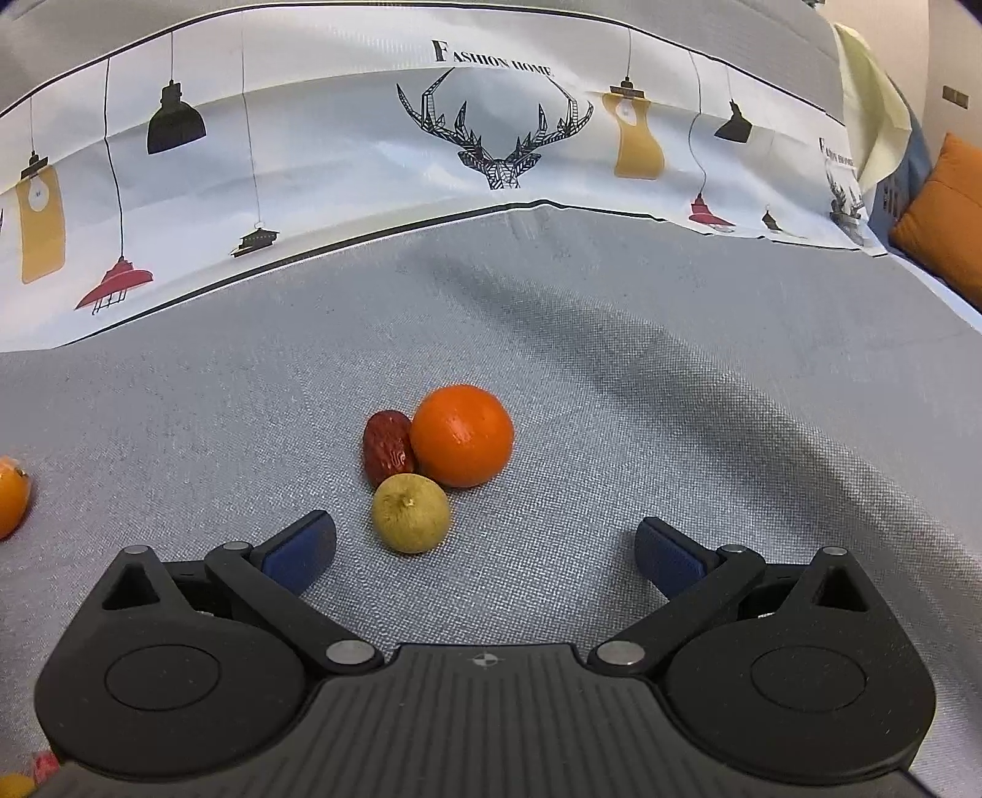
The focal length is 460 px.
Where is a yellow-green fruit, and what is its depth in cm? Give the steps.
Location: (410, 508)
Edge pixels: (411, 473), (411, 553)
Apparent size = 553 − 473 = 80 px
Real size ≈ 2.5 cm
Depth = focal length × real size / apparent size = 460 × 2.5 / 80 = 14.4 cm
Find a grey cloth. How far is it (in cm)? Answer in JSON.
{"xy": [182, 430], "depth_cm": 16.7}
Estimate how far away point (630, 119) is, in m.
0.39
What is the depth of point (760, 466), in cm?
15.1
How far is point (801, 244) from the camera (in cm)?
45.1
